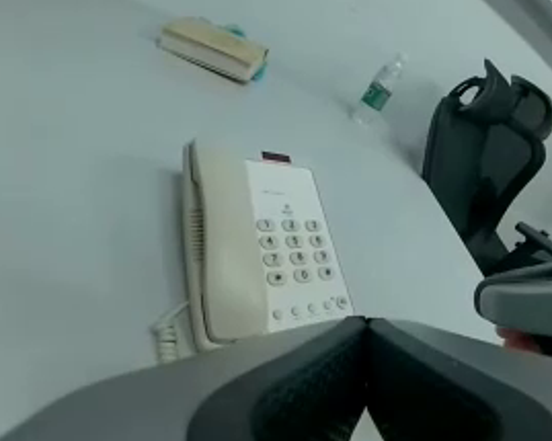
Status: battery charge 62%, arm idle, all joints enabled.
**What depth does the camera see the spot at pixel (526, 39) at?**
The spot at pixel (526, 39) sits 0.885 metres from the camera.

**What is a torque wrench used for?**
A torque wrench is used to tighten bolts or nuts to a set torque.

**Tell me the distance from the camera to the spot at pixel (417, 310).**
Along the camera's viewing axis, the spot at pixel (417, 310) is 0.383 metres out.

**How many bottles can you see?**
I can see one bottle.

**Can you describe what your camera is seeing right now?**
I see a cream push-button telephone on a pale table, with a clear bottle and a beige block-shaped object beyond it, a dark chair to the right, and my gripper at the bottom.

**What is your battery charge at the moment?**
My battery charge is 62%.

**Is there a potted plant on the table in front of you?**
No, I don't see a potted plant on the table.

**Is it more than 0.4 metres from the camera to the spot at pixel (351, 9)?**
yes

**Guess how far the telephone at (257, 247) is from the lens.**
Measured from the camera, the telephone at (257, 247) is 0.282 metres away.

